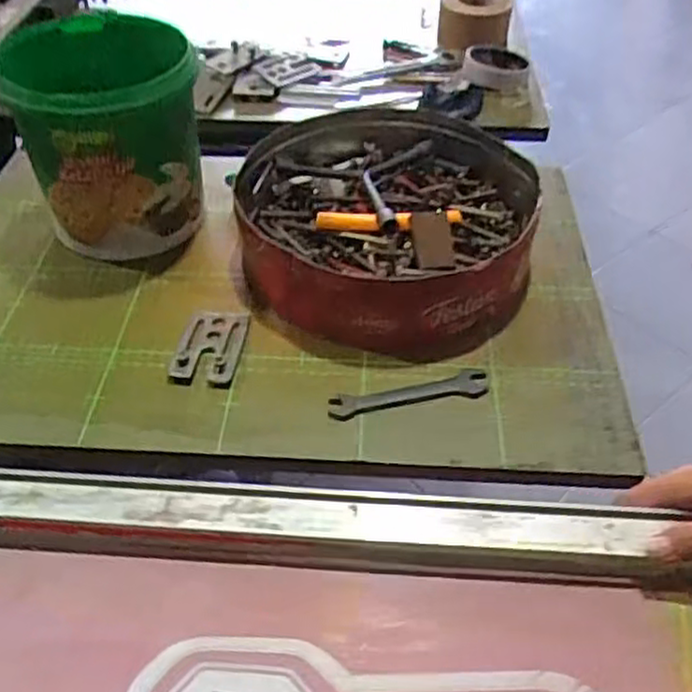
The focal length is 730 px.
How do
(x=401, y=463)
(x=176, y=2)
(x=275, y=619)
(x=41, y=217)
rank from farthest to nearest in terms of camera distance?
(x=176, y=2) > (x=41, y=217) > (x=401, y=463) > (x=275, y=619)

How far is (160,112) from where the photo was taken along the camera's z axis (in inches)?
23.38

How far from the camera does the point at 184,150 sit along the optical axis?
655mm

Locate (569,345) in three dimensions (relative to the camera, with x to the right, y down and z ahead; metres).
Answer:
(0.184, 0.000, 0.606)

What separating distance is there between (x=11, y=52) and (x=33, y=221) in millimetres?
165

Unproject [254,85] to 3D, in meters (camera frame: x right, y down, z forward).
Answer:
(-0.110, -0.314, 0.890)

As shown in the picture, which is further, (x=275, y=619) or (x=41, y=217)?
(x=41, y=217)

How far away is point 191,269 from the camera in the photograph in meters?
0.670

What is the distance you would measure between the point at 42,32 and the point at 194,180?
0.171 meters

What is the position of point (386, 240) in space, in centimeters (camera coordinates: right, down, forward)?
(3.5, -9.1, 64.0)

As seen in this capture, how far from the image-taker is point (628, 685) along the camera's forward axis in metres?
0.407

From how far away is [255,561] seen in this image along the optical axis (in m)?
0.456

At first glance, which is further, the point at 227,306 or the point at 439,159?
the point at 439,159

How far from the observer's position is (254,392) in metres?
0.562

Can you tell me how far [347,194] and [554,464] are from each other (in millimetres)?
324

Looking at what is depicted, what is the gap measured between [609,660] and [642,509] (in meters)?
0.096

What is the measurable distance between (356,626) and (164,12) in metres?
1.067

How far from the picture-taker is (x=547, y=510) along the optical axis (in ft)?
1.512

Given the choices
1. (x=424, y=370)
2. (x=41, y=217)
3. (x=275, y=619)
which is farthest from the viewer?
(x=41, y=217)

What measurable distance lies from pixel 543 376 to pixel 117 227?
1.255ft

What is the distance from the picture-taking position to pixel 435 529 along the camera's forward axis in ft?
1.478

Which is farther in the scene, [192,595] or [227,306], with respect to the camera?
[227,306]

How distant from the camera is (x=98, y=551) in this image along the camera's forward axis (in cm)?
46.1
